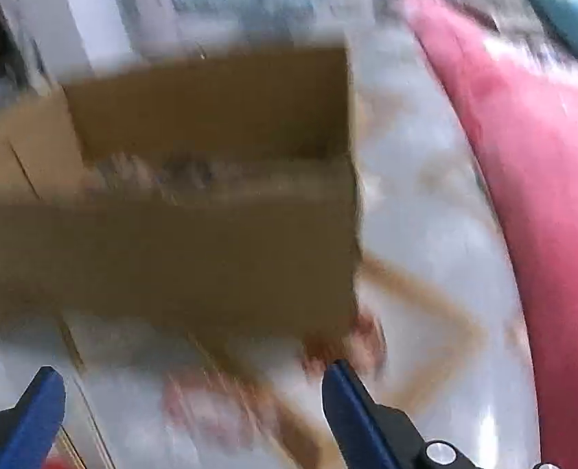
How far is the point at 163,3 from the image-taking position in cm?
189.1

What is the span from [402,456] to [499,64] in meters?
0.534

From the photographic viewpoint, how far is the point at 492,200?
0.318 m

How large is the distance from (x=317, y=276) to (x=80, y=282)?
0.471 feet

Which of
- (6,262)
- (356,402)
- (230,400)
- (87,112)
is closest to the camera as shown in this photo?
(356,402)

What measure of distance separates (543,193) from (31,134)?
44.0cm

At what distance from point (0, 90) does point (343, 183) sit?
1.743 meters

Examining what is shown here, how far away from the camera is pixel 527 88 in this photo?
0.406 metres

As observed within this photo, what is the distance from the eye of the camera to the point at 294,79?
0.347 meters

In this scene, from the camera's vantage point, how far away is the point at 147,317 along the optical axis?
0.245m

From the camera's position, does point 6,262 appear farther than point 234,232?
Yes

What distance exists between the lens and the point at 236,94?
363 mm

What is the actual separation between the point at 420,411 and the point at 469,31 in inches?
24.99

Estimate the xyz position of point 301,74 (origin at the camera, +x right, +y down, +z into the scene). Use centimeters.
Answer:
(1.5, -13.6, 34.3)

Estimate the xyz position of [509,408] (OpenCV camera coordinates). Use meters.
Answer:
(0.118, 0.083, 0.182)

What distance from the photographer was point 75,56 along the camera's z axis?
171.7 cm

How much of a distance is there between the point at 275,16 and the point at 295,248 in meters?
2.175

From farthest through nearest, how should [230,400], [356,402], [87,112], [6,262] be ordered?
[87,112] > [6,262] > [230,400] > [356,402]

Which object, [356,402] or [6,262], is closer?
[356,402]

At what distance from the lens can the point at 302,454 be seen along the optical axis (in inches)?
7.07

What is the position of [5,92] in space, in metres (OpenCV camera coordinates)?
(-1.107, -0.611, 1.363)

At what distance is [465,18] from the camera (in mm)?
677

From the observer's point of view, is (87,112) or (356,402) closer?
(356,402)
